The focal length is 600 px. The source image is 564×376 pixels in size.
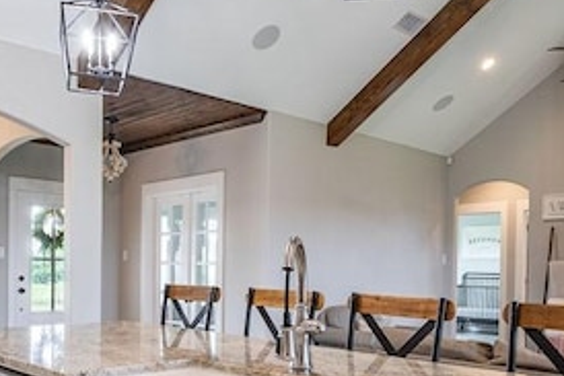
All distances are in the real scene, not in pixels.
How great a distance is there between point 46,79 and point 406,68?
10.4ft

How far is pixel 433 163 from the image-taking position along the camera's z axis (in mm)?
7654

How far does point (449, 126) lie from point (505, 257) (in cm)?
172

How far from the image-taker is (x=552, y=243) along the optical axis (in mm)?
7006

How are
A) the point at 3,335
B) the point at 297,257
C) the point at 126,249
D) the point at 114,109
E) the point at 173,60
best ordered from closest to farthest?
the point at 297,257 < the point at 3,335 < the point at 173,60 < the point at 114,109 < the point at 126,249

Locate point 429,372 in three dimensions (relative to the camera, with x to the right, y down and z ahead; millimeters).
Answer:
(444, 573, 1834)

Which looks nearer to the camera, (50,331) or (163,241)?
(50,331)

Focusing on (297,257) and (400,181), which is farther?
(400,181)

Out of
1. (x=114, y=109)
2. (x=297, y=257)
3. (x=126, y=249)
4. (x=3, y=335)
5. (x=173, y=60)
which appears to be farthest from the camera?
(x=126, y=249)

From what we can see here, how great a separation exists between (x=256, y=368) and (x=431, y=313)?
0.77 meters

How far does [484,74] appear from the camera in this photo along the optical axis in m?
6.73

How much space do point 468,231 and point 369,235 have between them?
1.90 metres

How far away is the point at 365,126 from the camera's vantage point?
6.59 m

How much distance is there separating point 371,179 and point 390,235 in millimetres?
688

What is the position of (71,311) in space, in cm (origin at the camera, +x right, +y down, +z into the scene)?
(-146, 85, 389)

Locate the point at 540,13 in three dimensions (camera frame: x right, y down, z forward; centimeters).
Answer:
(237, -158, 629)

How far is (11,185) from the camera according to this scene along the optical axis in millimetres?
6537

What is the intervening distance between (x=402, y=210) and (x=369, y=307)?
4774 millimetres

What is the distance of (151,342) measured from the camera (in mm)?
2366

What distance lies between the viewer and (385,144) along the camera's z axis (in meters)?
6.96

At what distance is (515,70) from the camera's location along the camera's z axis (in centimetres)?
693

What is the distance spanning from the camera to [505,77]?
6.95 metres

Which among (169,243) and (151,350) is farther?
(169,243)
